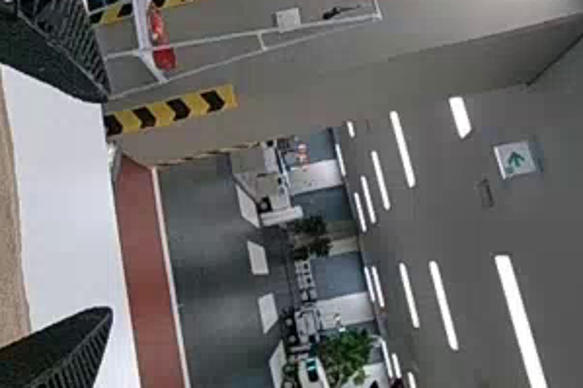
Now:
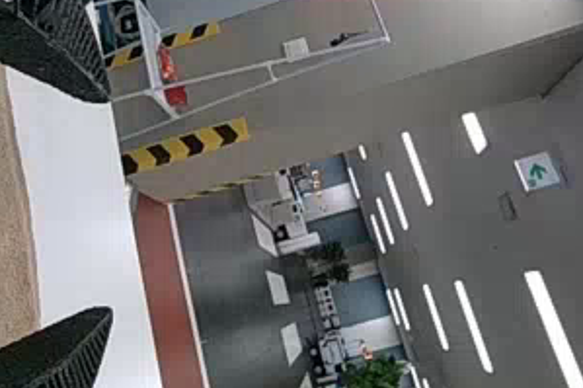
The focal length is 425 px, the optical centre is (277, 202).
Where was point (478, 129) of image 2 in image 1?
[464, 114]
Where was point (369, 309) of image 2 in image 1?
[347, 284]
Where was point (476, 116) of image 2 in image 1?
[463, 100]
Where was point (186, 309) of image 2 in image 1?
[164, 276]
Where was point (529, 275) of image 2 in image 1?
[498, 259]
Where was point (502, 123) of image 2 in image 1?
[486, 110]
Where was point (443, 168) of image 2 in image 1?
[428, 150]
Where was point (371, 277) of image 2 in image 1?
[350, 254]
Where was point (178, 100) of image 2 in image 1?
[166, 63]
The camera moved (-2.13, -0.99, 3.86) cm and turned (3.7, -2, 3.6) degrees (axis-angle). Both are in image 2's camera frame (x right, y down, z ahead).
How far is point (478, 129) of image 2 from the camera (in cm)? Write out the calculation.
In image 1: (464, 114)
Lens distortion: small
With the camera's turn undone = (464, 114) rotated by (-3.7, 2, -3.6) degrees = (474, 129)
Disparity in x = 474 - 478 = -4 px, too small to triangulate
Estimated depth ~ 392.1 cm
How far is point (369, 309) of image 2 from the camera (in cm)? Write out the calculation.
In image 1: (347, 284)
Lens distortion: small
With the camera's turn undone = (347, 284) rotated by (-3.7, 2, -3.6) degrees = (369, 308)
Disparity in y = 308 - 309 = -1 px, too small to triangulate
Estimated depth ~ 1258.6 cm
